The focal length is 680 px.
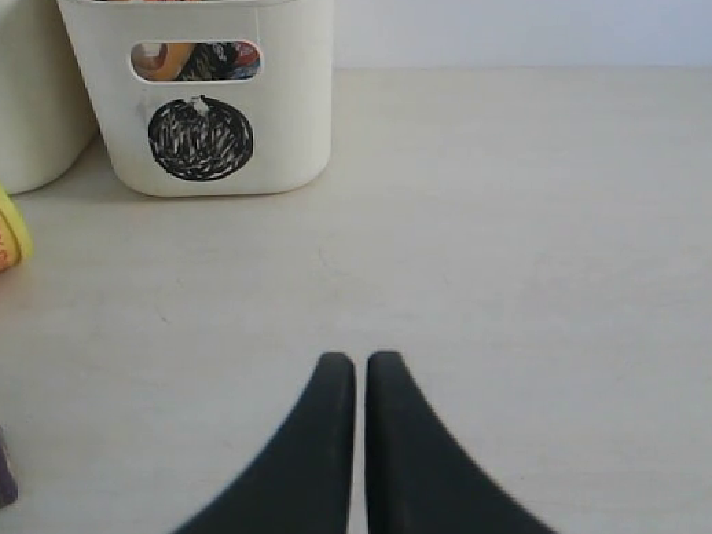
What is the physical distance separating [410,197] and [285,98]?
0.115m

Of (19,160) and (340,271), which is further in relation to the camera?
(19,160)

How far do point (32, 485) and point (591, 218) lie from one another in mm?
360

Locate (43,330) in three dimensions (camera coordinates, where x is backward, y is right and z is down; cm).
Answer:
(-38.6, -17.3, 3.5)

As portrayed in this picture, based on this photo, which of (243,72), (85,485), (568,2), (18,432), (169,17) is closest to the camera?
(85,485)

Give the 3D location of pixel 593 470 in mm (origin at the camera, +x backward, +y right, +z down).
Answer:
(-311, 106, 90)

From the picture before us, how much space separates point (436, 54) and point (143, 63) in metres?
0.316

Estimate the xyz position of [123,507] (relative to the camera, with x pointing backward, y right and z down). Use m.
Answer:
(-0.303, -0.100, 0.102)

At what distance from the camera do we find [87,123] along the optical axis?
514 mm

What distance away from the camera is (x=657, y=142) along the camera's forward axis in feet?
1.762

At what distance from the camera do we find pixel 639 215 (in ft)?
1.511

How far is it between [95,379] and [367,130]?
0.995ft

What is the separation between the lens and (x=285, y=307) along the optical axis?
0.396 metres

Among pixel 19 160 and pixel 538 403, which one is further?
pixel 19 160

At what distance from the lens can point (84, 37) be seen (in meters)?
0.401

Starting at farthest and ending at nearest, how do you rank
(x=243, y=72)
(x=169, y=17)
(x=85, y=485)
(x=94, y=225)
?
(x=94, y=225)
(x=243, y=72)
(x=169, y=17)
(x=85, y=485)

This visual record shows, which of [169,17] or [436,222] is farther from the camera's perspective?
[436,222]

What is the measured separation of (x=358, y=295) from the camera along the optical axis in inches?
15.88

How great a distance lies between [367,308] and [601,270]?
0.148 meters

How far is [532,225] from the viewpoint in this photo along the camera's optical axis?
0.454m

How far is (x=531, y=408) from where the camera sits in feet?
1.107

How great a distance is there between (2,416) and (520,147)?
39.6 cm

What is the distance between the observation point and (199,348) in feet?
1.221
